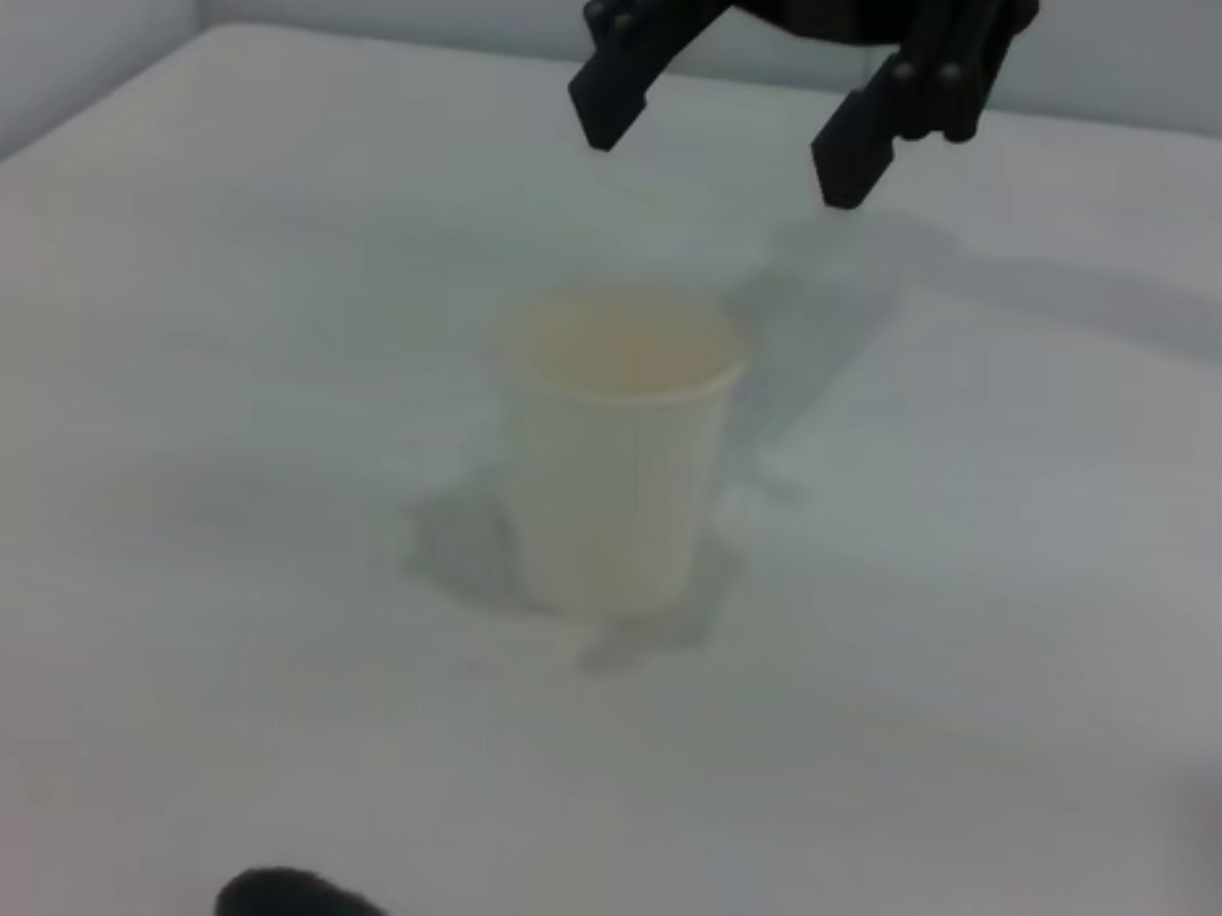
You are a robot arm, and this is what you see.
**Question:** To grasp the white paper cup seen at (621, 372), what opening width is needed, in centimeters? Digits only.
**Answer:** 5.8

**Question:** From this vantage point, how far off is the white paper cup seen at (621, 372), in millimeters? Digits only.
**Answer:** 474

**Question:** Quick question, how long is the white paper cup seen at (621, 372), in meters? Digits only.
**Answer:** 0.096

